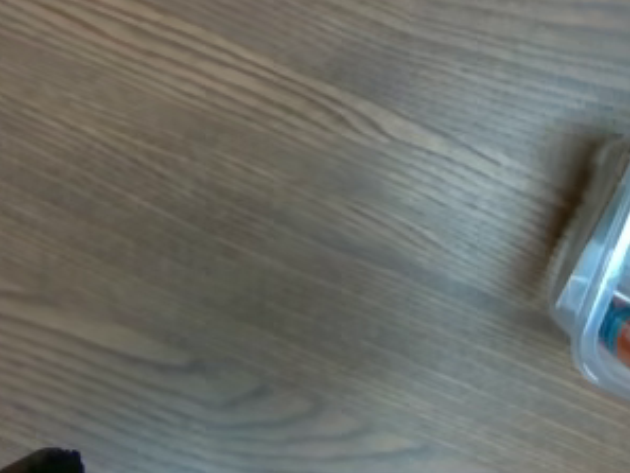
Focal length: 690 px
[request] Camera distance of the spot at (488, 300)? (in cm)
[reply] Its depth is about 36.7 centimetres.
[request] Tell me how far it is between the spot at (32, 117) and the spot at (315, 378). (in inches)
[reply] Just about 7.9 inches.
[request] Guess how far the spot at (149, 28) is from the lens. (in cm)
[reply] Roughly 37.2 centimetres.
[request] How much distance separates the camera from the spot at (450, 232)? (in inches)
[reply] 14.4 inches from the camera.
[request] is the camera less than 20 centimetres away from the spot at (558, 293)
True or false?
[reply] false
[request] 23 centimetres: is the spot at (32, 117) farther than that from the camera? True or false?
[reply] true
